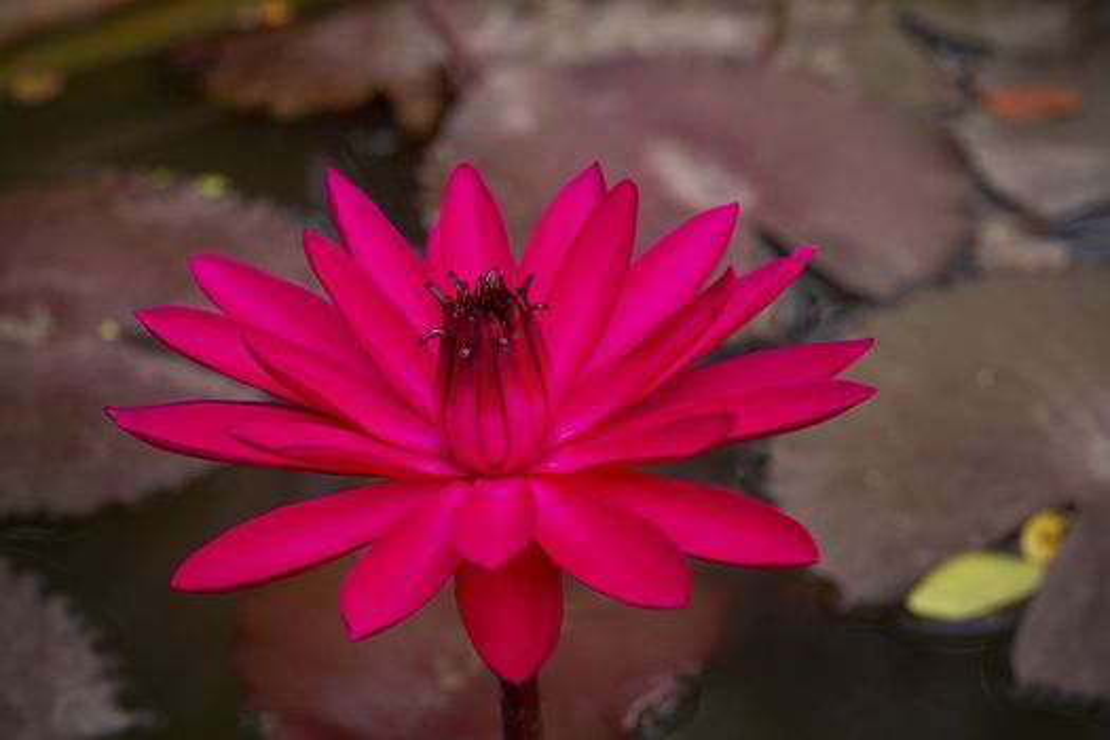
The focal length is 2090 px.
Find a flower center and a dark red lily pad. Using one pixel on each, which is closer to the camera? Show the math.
Flower center: pixel (491, 375), depth ≈ 46.6 cm
Dark red lily pad: pixel (728, 157), depth ≈ 79.5 cm
Comparison: 46.6 < 79.5
Answer: flower center
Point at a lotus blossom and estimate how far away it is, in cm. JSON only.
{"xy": [495, 413], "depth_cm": 46.5}
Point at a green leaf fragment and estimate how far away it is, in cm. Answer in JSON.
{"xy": [975, 586], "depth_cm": 62.8}
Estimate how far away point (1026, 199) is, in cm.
78.0
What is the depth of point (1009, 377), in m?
0.689
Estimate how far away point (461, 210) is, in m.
0.519
